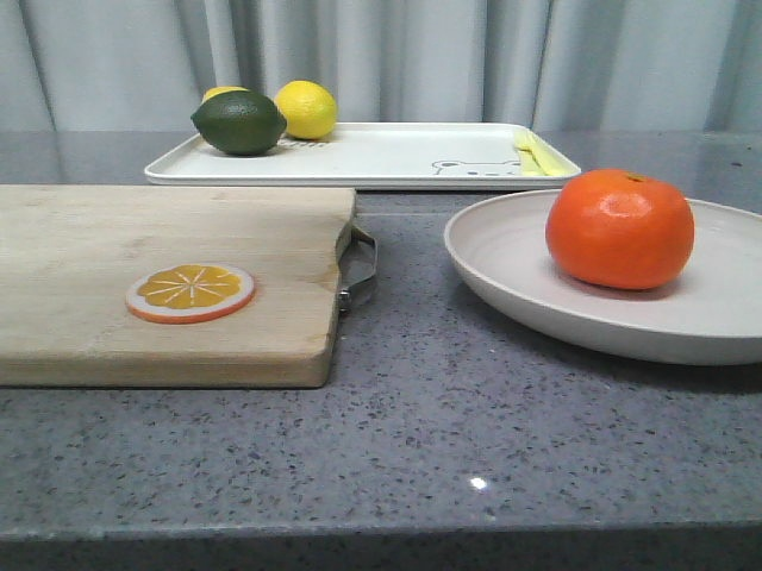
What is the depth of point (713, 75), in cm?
74.7
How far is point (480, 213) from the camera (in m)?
0.37
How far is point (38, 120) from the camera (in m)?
0.74
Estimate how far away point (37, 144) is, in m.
0.74
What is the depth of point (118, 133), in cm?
76.2
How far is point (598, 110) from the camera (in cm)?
81.0
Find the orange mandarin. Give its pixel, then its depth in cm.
(611, 227), 28.0 cm
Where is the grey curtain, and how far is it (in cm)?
(67, 66), 73.8 cm
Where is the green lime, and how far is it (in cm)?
(237, 123), 57.3 cm
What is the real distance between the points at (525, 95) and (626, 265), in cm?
51.8
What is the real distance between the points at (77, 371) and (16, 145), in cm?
65.7
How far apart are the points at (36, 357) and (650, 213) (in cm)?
27.4
